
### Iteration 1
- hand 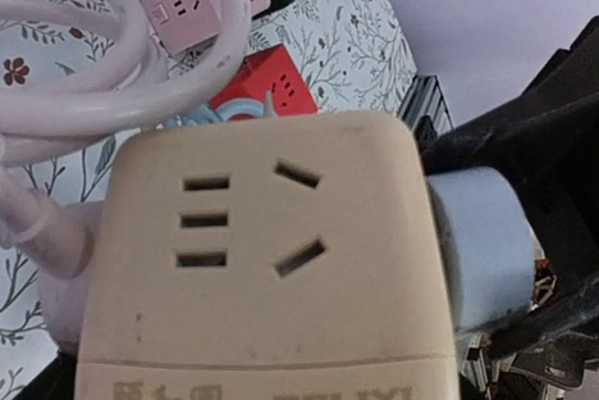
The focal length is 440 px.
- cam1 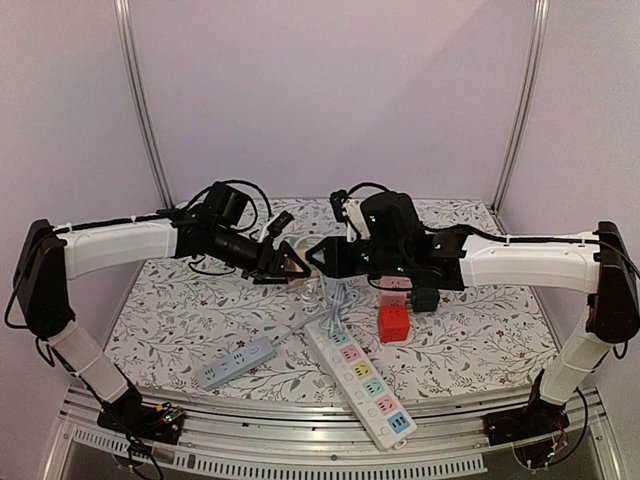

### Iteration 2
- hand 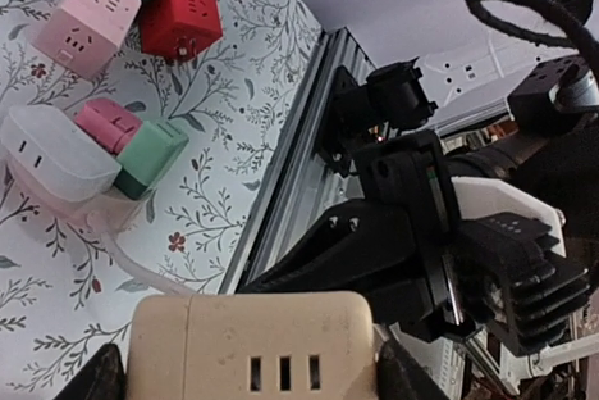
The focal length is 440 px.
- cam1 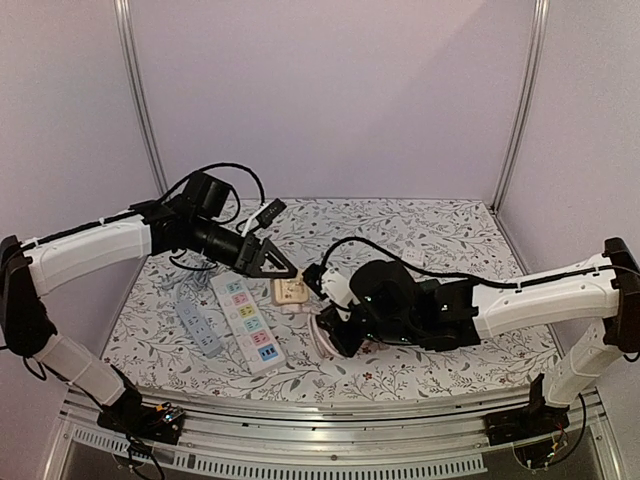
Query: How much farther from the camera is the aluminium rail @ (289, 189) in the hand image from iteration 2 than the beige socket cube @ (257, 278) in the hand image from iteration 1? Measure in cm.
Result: 43.6 cm.

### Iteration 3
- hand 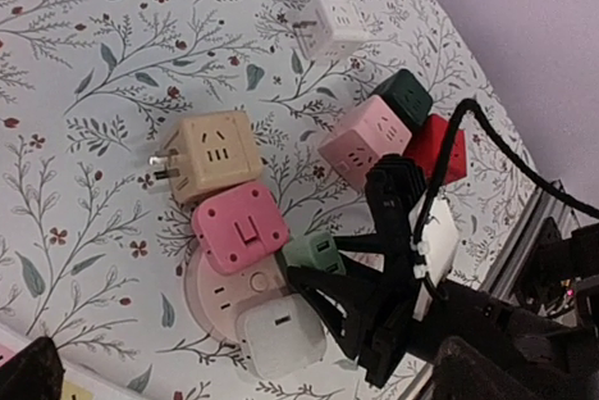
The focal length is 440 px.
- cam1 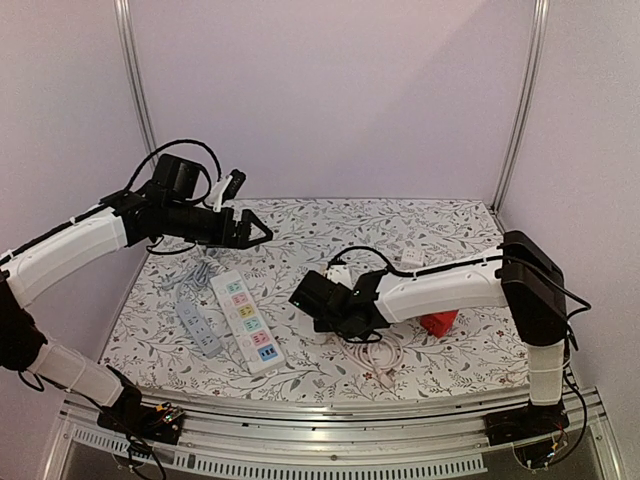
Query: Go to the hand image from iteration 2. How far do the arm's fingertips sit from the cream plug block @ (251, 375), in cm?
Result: 1.1 cm.
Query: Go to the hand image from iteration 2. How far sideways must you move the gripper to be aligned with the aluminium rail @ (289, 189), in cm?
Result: Right by 4.8 cm.
